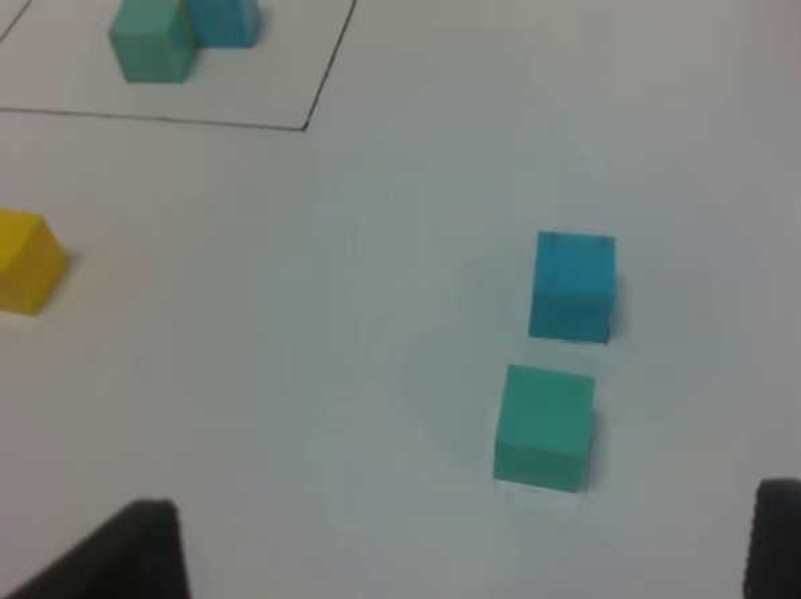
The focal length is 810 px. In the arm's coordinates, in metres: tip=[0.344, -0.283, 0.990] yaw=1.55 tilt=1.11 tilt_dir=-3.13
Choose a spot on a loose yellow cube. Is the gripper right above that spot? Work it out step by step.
Loose yellow cube: pixel (26, 261)
Where the gripper would land: below the picture
Offset right in the picture ≈ -0.221 m
Offset up in the picture ≈ 0.257 m
Picture right, in the arm's axes = (cos(yaw), sin(yaw)) = (cos(1.55), sin(1.55)) = (0.021, 1.000)
Picture up, in the arm's axes = (-sin(yaw), cos(yaw)) = (-1.000, 0.021)
Move = offset right × picture right + offset up × picture up = -0.221 × (0.021, 1.000) + 0.257 × (-1.000, 0.021) = (-0.262, -0.216) m
Target = tip + move = (0.344, -0.283) + (-0.262, -0.216) = (0.082, -0.499) m
Length of the move = √((-0.262)² + (-0.216)²) = 0.340 m
Lined up (within 0.02 m)? 0.340 ≥ 0.02, so no
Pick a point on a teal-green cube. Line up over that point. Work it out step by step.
Teal-green cube: pixel (545, 426)
Where the gripper would land: below the picture
Offset right in the picture ≈ 0.043 m
Offset up in the picture ≈ 0.142 m
Picture right, in the arm's axes = (cos(yaw), sin(yaw)) = (cos(1.55), sin(1.55)) = (0.021, 1.000)
Picture up, in the arm's axes = (-sin(yaw), cos(yaw)) = (-1.000, 0.021)
Move = offset right × picture right + offset up × picture up = 0.043 × (0.021, 1.000) + 0.142 × (-1.000, 0.021) = (-0.141, 0.046) m
Target = tip + move = (0.344, -0.283) + (-0.141, 0.046) = (0.203, -0.237) m
Length of the move = √((-0.141)² + 0.046²) = 0.148 m
Lined up to begin with (within 0.02 m)? 0.148 ≥ 0.02, so no
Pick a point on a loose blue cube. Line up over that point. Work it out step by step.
Loose blue cube: pixel (574, 283)
Where the gripper would land: below the picture
Offset right in the picture ≈ 0.065 m
Offset up in the picture ≈ 0.221 m
Picture right, in the arm's axes = (cos(yaw), sin(yaw)) = (cos(1.55), sin(1.55)) = (0.021, 1.000)
Picture up, in the arm's axes = (-sin(yaw), cos(yaw)) = (-1.000, 0.021)
Move = offset right × picture right + offset up × picture up = 0.065 × (0.021, 1.000) + 0.221 × (-1.000, 0.021) = (-0.220, 0.070) m
Target = tip + move = (0.344, -0.283) + (-0.220, 0.070) = (0.124, -0.213) m
Length of the move = √((-0.220)² + 0.070²) = 0.231 m
Lined up to begin with (within 0.02 m)? 0.231 ≥ 0.02, so no
